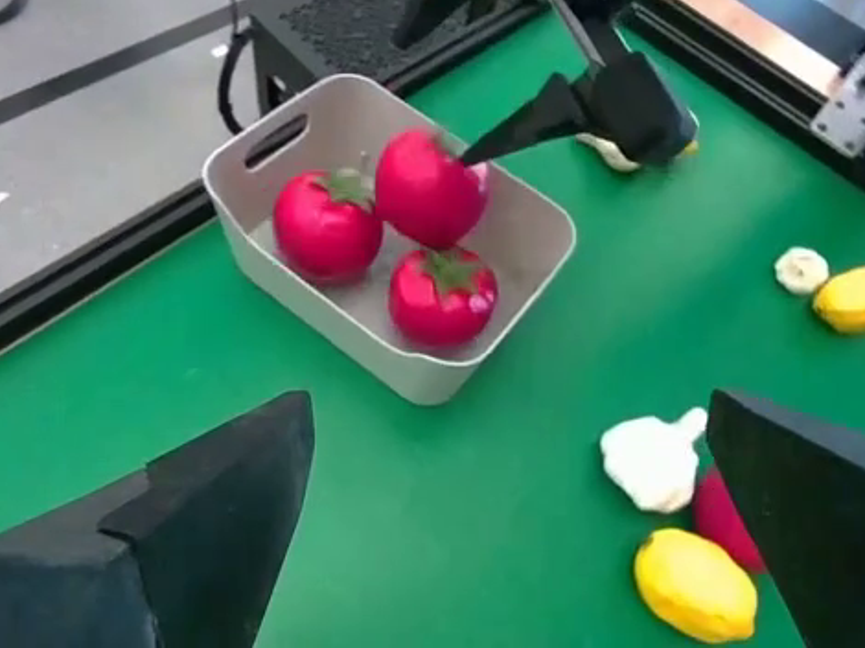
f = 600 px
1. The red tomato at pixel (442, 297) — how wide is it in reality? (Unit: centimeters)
6 centimeters.
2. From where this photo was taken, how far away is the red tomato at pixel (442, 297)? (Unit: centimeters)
35 centimeters.
